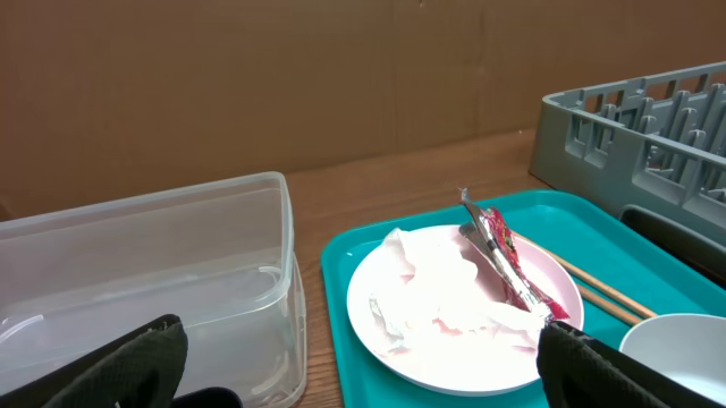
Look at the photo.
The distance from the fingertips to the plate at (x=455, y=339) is 20.6 centimeters.
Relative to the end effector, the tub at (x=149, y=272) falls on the left.
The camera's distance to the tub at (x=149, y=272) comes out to 37.6 centimeters.
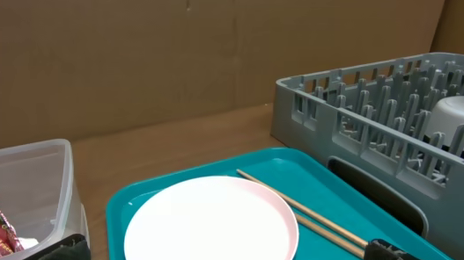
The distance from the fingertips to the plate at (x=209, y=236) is 23.6 centimeters.
